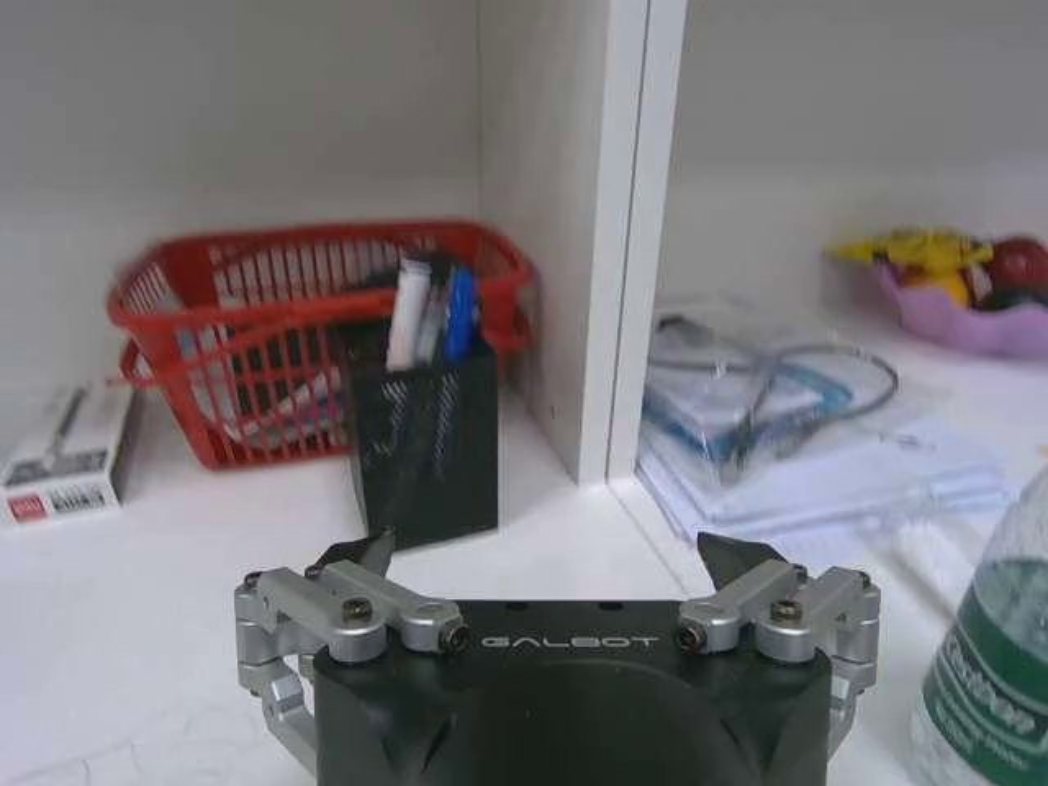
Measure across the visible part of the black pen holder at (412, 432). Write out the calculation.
Physical size ≈ 7.3 cm
Edge pixels: (349, 440), (497, 422)
Size in pixels = √((497 - 349)² + (440 - 422)²) = 149 px
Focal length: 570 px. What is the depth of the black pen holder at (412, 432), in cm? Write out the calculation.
Depth = focal length × physical size / size in pixels = 570 × 7.3 / 149 = 27.9 cm
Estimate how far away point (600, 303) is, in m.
0.310
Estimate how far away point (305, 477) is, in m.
0.352
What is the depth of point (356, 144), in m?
0.448
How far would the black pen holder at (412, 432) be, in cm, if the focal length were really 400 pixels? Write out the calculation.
Depth = focal length × physical size / size in pixels = 400 × 7.3 / 149 = 19.6 cm
